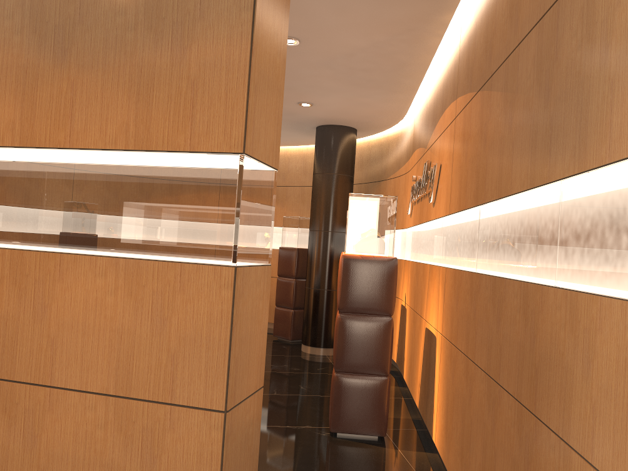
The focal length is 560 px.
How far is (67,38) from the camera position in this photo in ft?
7.12

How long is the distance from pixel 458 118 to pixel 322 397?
3135mm

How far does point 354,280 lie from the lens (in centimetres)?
453

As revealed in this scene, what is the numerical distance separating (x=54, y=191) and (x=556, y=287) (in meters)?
1.95

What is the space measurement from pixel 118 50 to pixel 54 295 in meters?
0.97

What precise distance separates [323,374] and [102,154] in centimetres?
513

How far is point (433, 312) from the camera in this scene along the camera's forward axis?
467 centimetres

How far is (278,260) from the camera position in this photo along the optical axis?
907cm

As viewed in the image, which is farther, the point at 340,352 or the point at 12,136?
the point at 340,352

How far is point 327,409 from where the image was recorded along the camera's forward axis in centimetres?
528

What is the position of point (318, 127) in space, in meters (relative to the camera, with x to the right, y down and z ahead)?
(0.06, -1.59, 8.16)

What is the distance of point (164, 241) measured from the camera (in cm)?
205

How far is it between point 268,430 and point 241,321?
9.35 feet

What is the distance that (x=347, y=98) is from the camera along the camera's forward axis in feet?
21.5

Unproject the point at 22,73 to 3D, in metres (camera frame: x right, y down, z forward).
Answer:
(-1.16, -0.64, 2.21)

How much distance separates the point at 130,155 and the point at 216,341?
2.52 ft

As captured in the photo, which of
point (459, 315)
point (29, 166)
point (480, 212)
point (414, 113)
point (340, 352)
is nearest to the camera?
point (29, 166)

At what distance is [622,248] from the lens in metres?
1.59

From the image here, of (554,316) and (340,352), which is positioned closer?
(554,316)

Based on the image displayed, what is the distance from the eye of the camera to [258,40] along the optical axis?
2.04 meters

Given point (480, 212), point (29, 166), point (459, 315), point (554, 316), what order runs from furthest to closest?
point (459, 315) → point (480, 212) → point (29, 166) → point (554, 316)

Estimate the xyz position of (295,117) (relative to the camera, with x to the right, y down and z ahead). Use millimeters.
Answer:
(-252, -1638, 7707)
